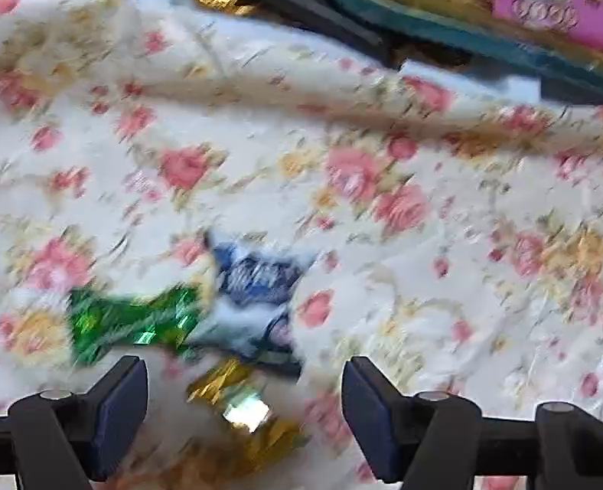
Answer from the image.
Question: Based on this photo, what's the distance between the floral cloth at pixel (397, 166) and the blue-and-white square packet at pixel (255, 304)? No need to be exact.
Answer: The distance is about 11 cm.

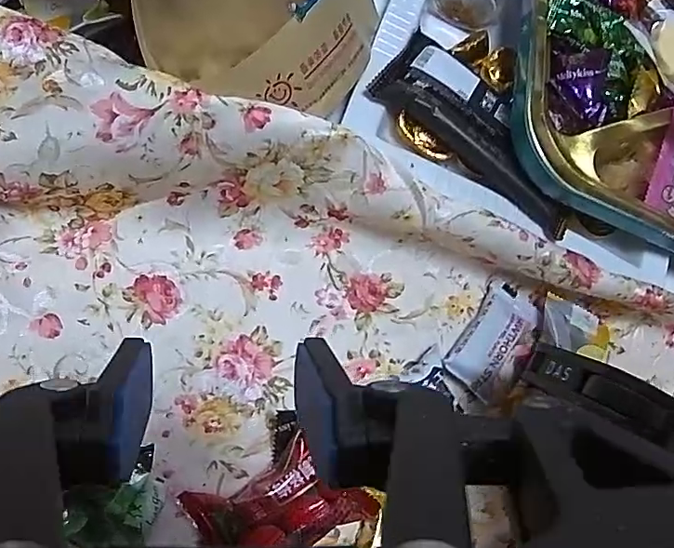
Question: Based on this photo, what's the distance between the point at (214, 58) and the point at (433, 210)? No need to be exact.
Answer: The distance is about 13 cm.

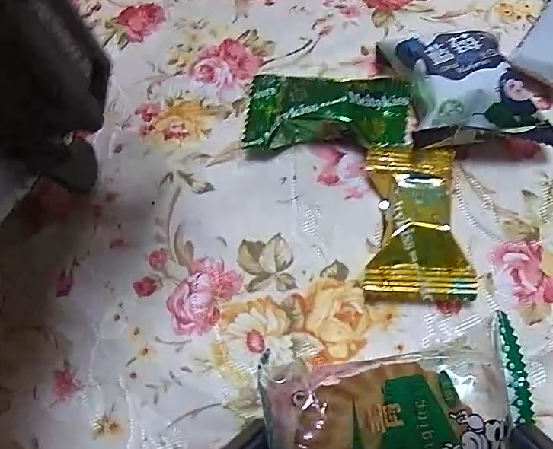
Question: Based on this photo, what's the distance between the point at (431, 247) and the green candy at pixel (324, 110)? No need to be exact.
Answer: The distance is about 6 cm.

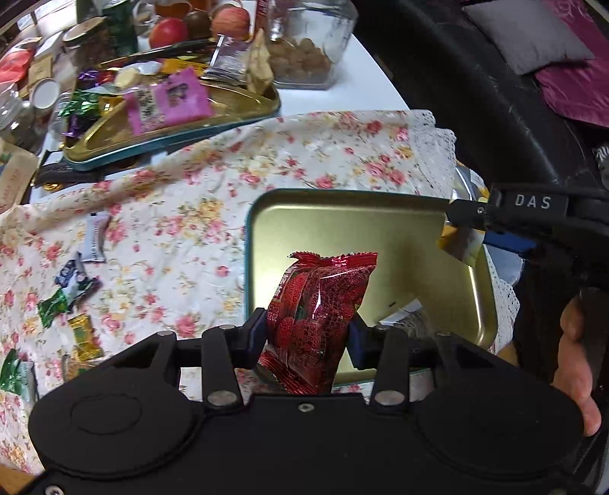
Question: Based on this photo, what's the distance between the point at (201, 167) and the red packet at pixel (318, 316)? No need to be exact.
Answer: The distance is about 28 cm.

